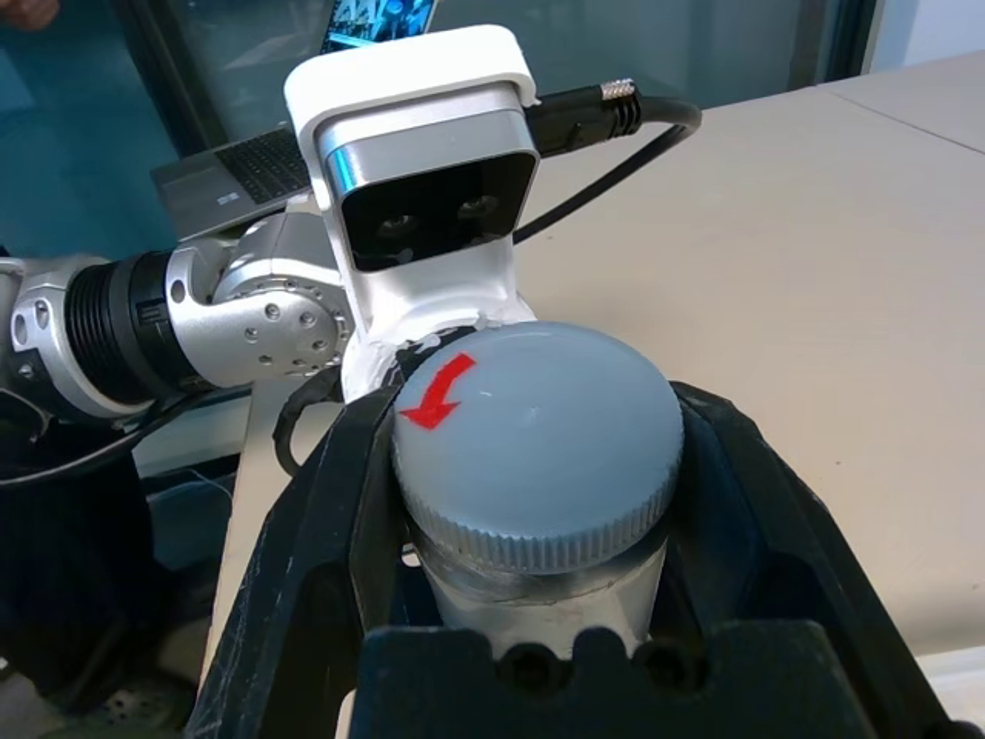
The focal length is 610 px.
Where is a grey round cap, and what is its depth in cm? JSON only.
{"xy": [539, 431], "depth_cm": 10.2}
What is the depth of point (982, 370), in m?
0.34
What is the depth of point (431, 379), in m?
0.11
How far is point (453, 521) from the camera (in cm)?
9.3
